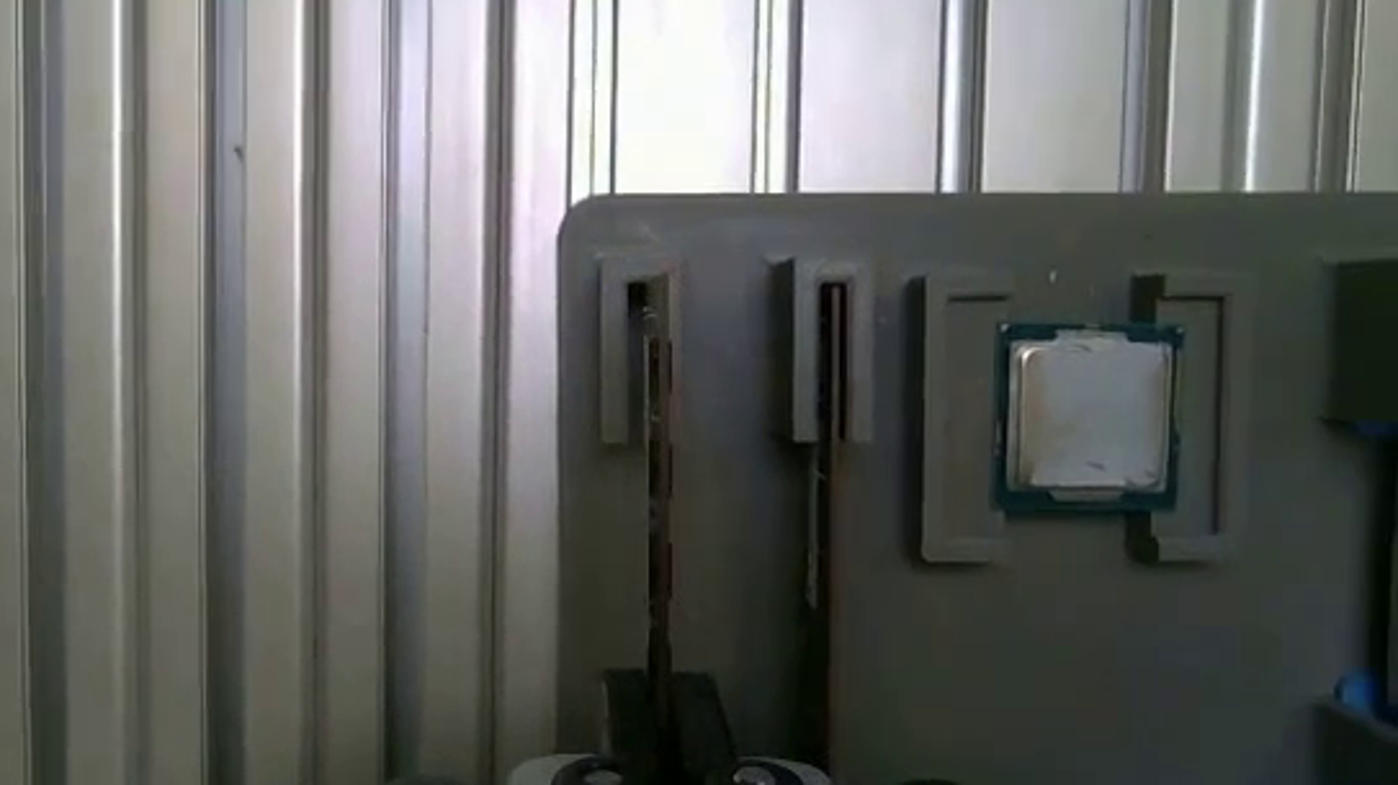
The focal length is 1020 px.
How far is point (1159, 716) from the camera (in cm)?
21.4
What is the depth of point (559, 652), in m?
0.22
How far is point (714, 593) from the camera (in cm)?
21.4
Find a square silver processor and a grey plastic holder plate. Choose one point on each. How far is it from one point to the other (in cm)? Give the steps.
Square silver processor: at (1087, 431), depth: about 19.9 cm
Grey plastic holder plate: at (1116, 673), depth: about 21.3 cm
Offset in the image plane: about 5.3 cm
Depth offset = 21.3 - 19.9 = 1.4 cm
Distance = sqrt(offset in the image plane^2 + depth offset^2) = sqrt(5.3^2 + 1.4^2) = 5.5 cm
